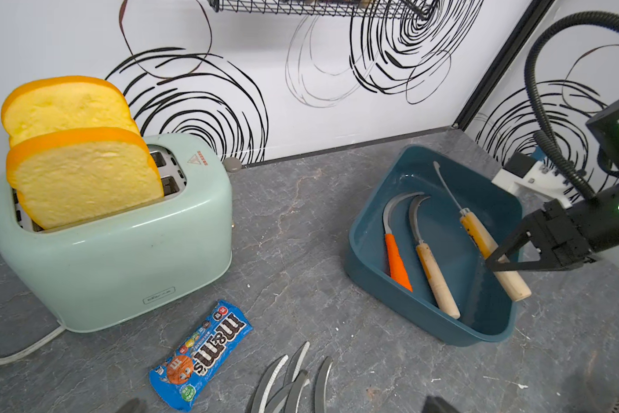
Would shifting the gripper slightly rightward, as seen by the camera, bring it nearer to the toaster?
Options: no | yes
no
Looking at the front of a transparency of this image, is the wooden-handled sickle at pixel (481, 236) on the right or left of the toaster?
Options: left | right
right
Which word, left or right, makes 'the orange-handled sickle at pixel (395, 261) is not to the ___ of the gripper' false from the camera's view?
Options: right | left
right
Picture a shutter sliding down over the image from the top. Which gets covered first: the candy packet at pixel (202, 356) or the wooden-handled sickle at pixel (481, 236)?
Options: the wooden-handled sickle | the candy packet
the wooden-handled sickle
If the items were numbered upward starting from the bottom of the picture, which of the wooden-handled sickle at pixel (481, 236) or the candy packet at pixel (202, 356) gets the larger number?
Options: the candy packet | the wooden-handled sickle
the wooden-handled sickle
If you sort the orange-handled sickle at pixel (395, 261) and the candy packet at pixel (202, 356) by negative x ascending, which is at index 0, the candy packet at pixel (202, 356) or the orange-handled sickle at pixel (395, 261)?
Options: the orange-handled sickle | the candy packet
the orange-handled sickle
